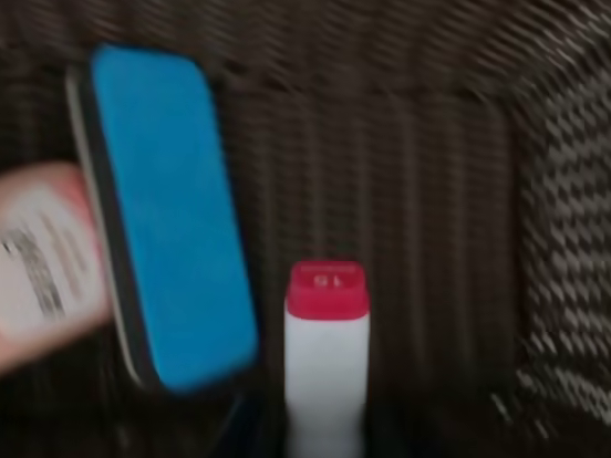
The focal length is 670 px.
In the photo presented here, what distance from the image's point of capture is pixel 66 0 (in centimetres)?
22.9

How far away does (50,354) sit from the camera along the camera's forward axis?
25.5 cm

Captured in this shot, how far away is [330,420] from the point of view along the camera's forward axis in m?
0.11

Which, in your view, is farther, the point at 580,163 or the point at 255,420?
the point at 580,163

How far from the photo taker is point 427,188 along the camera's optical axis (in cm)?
29.5

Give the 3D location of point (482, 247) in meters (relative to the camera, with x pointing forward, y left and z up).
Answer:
(0.301, -0.079, -0.008)

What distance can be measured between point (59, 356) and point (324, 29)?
159 millimetres

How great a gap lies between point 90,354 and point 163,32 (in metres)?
0.12

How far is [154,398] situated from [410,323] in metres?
0.11

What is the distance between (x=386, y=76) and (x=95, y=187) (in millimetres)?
129

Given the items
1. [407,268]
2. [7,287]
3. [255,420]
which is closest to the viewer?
[255,420]

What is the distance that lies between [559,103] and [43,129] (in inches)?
8.18

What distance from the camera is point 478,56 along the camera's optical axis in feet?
0.91

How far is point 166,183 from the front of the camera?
0.24 meters

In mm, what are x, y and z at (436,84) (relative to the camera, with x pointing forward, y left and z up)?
(292, -56, 62)

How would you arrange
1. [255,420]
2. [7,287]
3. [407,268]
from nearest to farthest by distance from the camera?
[255,420] < [7,287] < [407,268]

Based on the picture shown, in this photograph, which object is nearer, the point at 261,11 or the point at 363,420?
the point at 363,420

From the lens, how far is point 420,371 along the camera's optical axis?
0.956 feet

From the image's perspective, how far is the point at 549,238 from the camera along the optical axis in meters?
0.30

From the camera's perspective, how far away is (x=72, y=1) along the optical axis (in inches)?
9.05

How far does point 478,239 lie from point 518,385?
6.8 cm

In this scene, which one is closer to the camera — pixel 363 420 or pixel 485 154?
pixel 363 420

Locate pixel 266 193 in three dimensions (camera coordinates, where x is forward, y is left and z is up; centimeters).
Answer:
(27.7, 1.6, 1.5)
